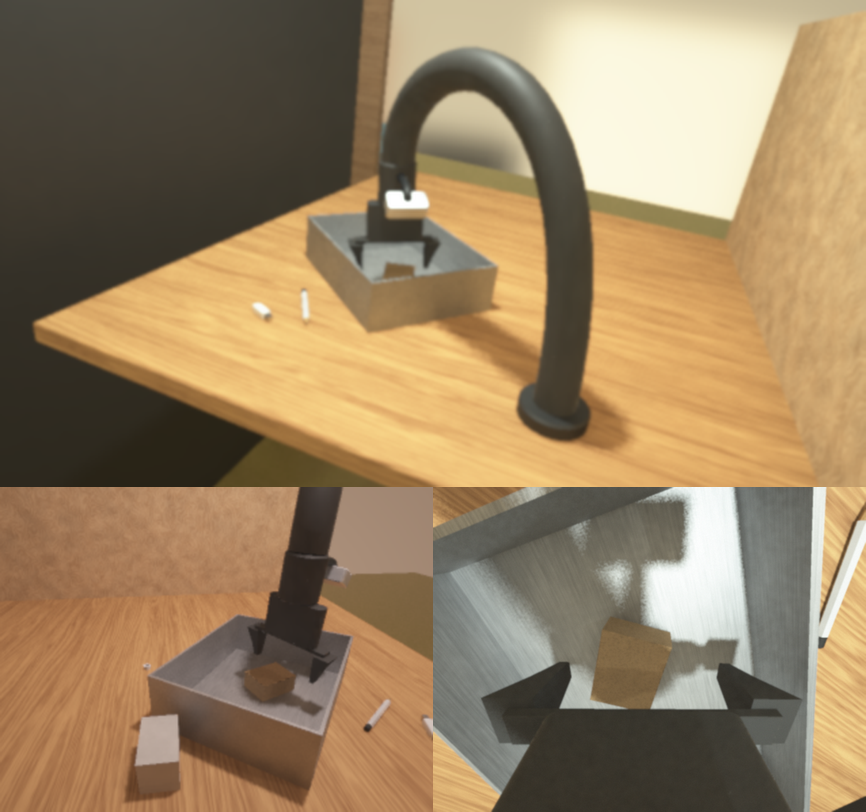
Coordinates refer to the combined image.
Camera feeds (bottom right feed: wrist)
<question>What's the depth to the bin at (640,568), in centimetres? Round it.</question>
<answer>16 centimetres</answer>
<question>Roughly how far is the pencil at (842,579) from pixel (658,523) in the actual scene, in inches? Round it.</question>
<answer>5 inches</answer>
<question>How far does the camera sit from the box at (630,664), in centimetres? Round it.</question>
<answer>17 centimetres</answer>
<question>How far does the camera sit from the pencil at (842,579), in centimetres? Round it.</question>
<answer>16 centimetres</answer>
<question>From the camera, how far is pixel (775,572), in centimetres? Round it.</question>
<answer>11 centimetres</answer>
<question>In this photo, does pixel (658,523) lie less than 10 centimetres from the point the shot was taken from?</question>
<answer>No</answer>
